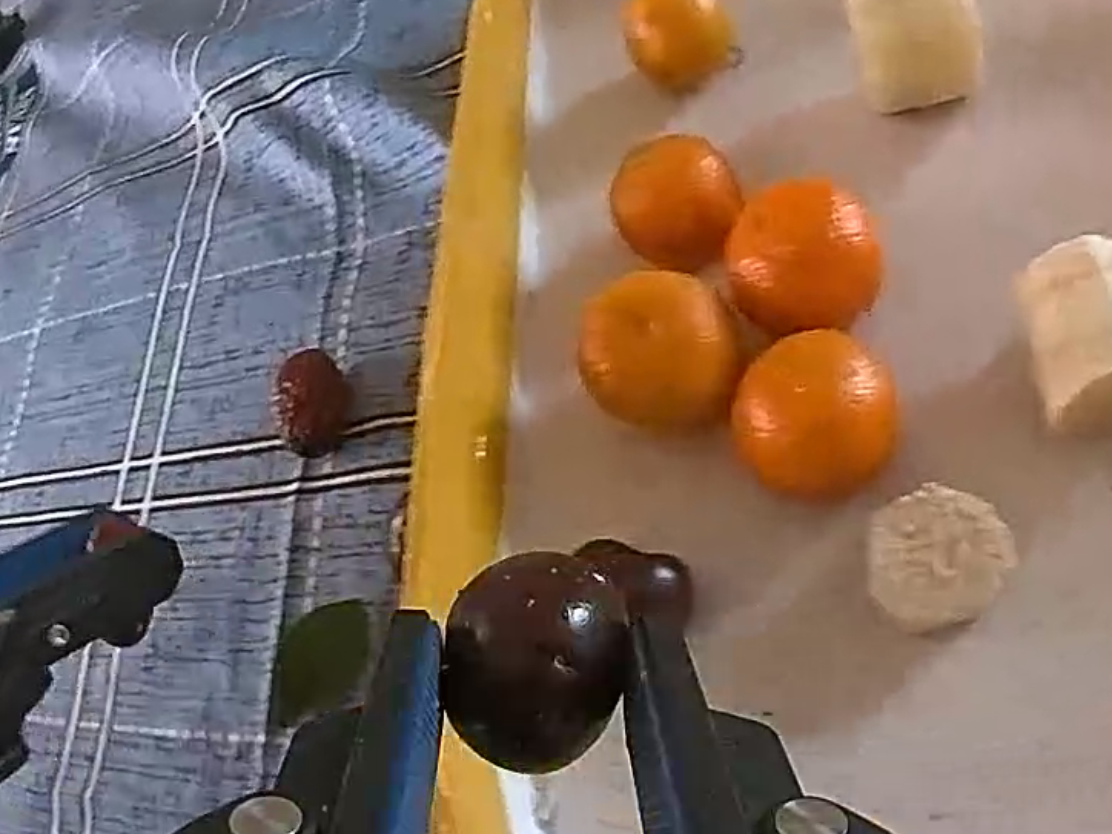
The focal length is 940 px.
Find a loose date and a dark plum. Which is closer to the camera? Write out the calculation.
Loose date: at (315, 400), depth ≈ 25.9 cm
Dark plum: at (538, 661), depth ≈ 11.1 cm
Depths: 11.1 < 25.9
Closer to the camera: dark plum
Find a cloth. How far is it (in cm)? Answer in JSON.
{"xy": [169, 197], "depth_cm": 36.1}
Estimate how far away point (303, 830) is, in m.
0.078
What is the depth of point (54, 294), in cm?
36.5
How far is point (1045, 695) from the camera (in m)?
0.158
